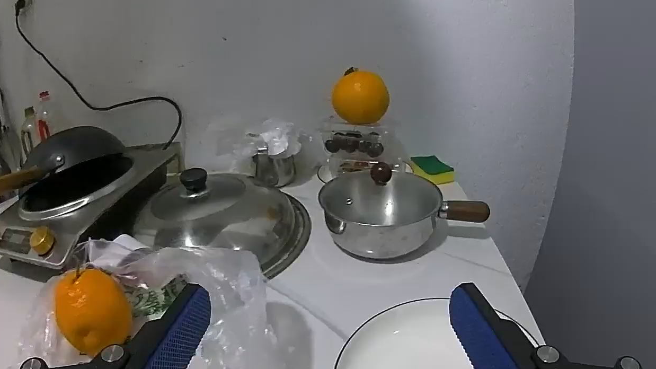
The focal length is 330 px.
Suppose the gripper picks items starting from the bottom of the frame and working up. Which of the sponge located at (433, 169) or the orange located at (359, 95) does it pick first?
the sponge
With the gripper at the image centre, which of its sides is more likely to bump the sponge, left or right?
right
